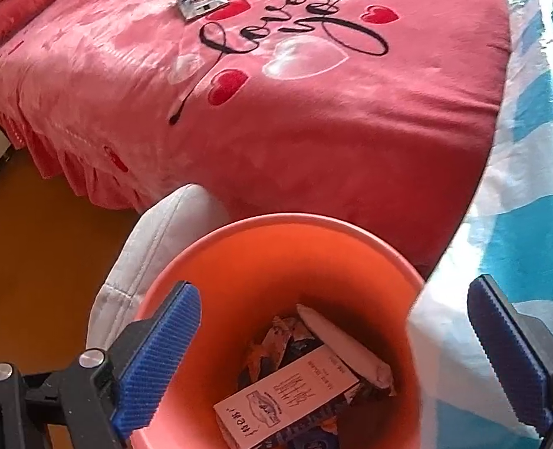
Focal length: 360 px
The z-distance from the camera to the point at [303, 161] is 35.4 cm.
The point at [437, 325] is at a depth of 14.1 cm.
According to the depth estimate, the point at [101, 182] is 71.8 cm from the camera.
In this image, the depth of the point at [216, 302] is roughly 30.1 cm.
